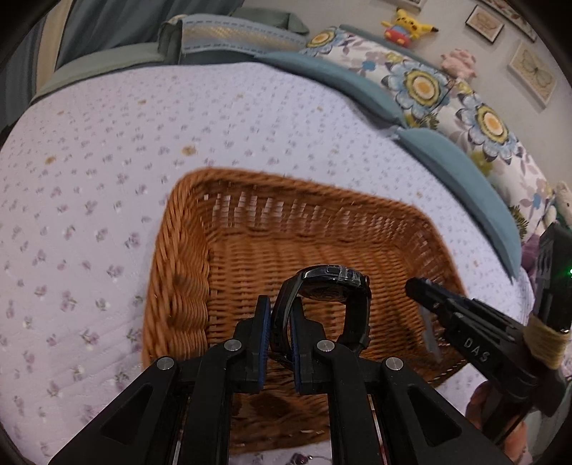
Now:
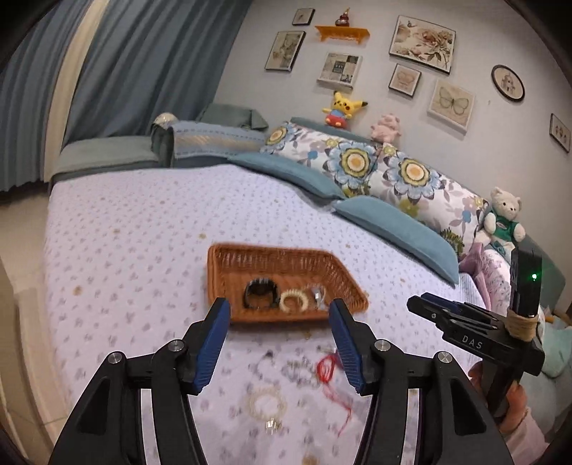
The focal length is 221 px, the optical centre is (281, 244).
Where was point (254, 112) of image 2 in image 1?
[292, 16]
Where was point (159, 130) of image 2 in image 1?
[168, 27]
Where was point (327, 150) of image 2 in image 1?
[388, 65]
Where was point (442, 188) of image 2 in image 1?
[519, 156]
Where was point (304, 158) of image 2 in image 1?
[358, 68]
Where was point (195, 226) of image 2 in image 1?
[181, 134]
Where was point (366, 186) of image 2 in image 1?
[433, 120]
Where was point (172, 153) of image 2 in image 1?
[180, 48]
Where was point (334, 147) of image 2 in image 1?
[397, 63]
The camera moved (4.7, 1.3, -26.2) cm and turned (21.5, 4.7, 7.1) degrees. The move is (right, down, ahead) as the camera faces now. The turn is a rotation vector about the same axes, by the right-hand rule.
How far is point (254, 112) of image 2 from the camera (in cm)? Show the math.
Same point in image 1: (292, 16)
Lens distortion: too large to triangulate
Depth by eye ≈ 167.7 cm
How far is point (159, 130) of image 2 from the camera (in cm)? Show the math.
Same point in image 1: (168, 27)
Lens distortion: too large to triangulate
Depth by eye ≈ 108.5 cm
